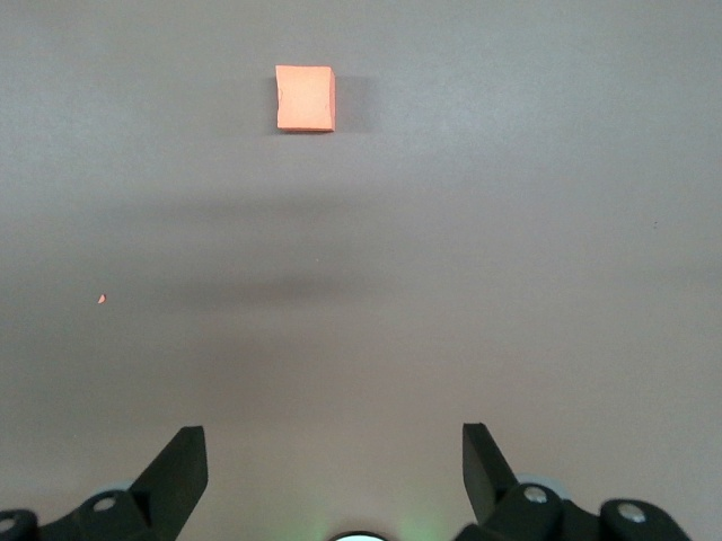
**Question:** Does the orange block measure wider than 10 cm across?
**Answer:** No.

**Question:** What's the z-distance of the orange block from the camera, in cm? Number only.
**Answer:** 47.0

